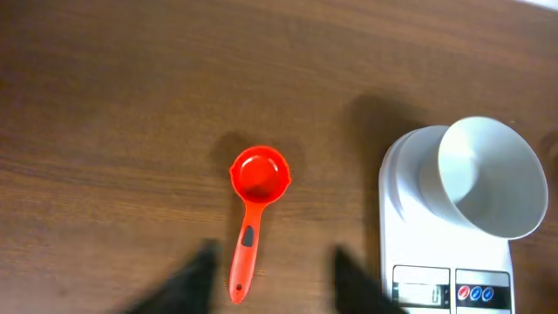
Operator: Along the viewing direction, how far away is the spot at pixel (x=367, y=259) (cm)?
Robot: 30.9
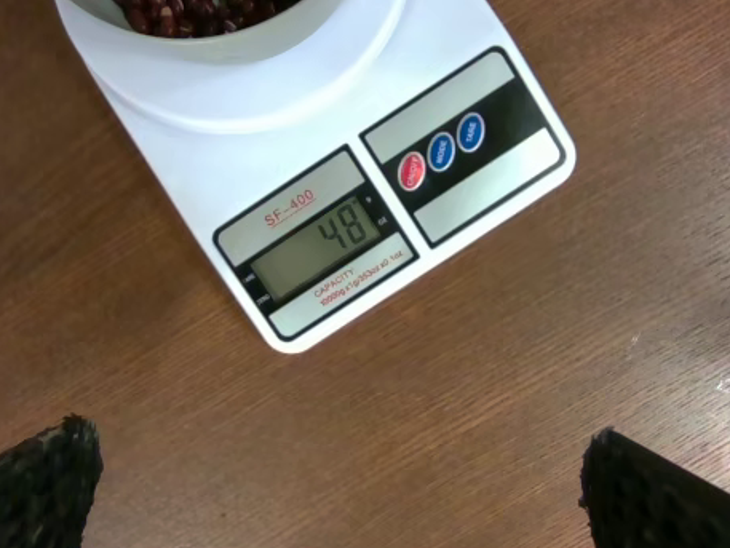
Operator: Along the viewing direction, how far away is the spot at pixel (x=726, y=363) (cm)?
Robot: 22.7
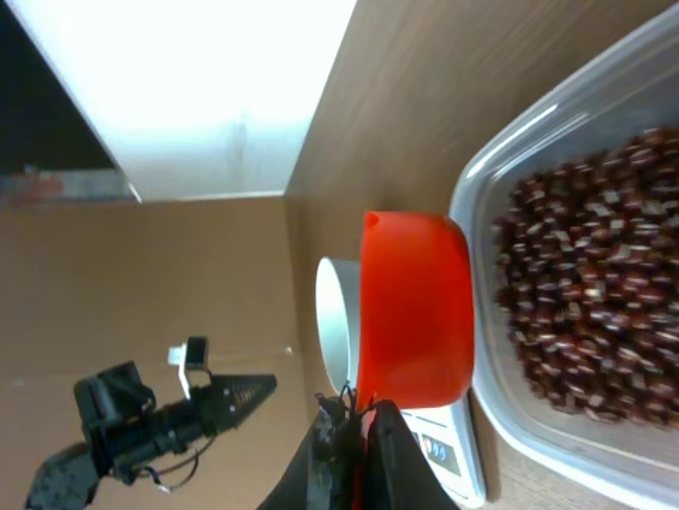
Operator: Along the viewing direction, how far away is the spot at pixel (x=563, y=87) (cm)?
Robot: 12.9
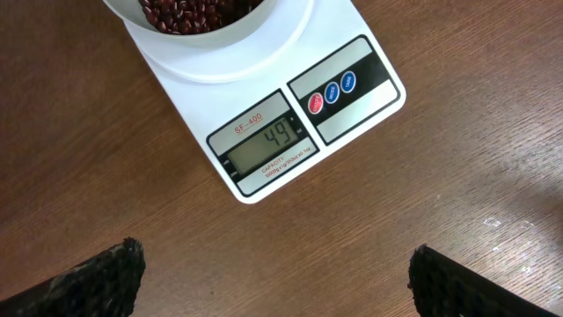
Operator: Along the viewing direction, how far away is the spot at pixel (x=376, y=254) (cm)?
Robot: 22.7
